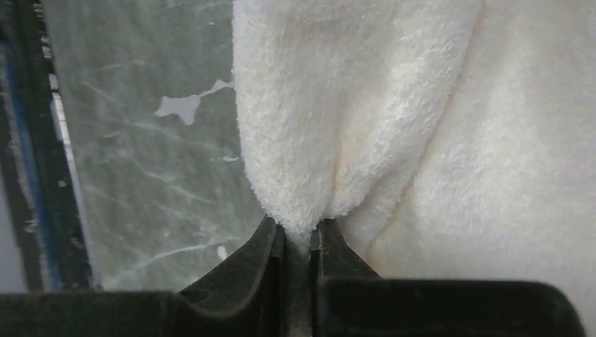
[request] Depth to the spot at column 190, row 251, please.
(A) 610 mm (B) 386 mm (C) 244 mm (D) 964 mm
[reply] C
[request] Which is farther from the spot the photo was taken from, the spot at column 391, row 142 or the spot at column 154, row 203?
(A) the spot at column 154, row 203 (B) the spot at column 391, row 142
[reply] A
[request] which is nearer, the spot at column 320, row 49 or the spot at column 361, row 208
(A) the spot at column 320, row 49 (B) the spot at column 361, row 208
[reply] A
